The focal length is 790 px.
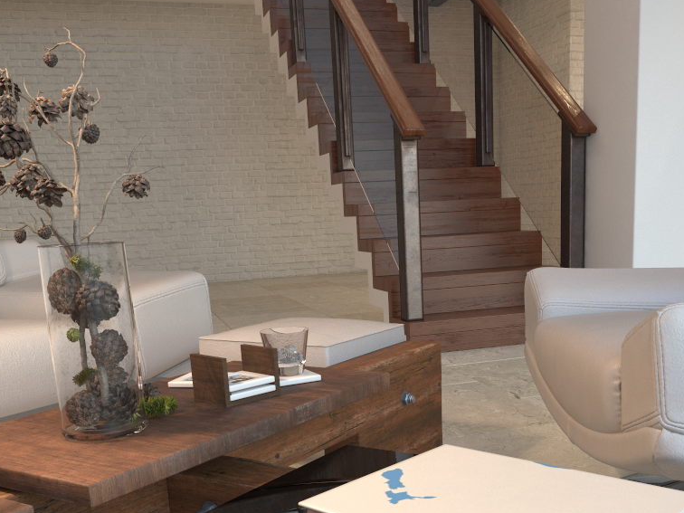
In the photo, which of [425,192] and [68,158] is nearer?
[425,192]

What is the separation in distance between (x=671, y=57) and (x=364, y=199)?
5.90ft

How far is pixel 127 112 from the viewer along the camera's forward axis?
871 centimetres

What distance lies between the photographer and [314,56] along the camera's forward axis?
5347 millimetres

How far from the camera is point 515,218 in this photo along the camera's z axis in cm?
472

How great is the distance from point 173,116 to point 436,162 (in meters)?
4.50

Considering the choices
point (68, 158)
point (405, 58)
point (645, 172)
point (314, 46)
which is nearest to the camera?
point (645, 172)

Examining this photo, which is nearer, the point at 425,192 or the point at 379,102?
the point at 379,102

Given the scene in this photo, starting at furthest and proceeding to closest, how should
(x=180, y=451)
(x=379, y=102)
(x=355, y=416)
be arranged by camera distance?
(x=379, y=102) → (x=355, y=416) → (x=180, y=451)

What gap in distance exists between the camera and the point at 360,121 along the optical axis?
4481 mm

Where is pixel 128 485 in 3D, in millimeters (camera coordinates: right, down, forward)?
(-270, 287, 977)

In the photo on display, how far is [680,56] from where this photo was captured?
3.70m

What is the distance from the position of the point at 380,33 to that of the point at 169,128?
3320 millimetres

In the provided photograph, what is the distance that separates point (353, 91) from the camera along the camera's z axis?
4.57 m

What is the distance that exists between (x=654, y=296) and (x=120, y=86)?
25.0 feet

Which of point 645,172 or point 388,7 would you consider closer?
point 645,172

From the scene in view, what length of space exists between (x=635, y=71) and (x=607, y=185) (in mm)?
518

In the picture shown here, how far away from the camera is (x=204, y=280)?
8.70ft

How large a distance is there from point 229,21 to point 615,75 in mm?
5925

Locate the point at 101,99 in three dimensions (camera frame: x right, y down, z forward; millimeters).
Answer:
(-2446, -1555, 8644)

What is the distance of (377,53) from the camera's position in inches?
166

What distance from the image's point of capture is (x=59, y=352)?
1116mm

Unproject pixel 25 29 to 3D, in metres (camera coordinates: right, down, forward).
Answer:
(-3.09, -2.17, 8.45)
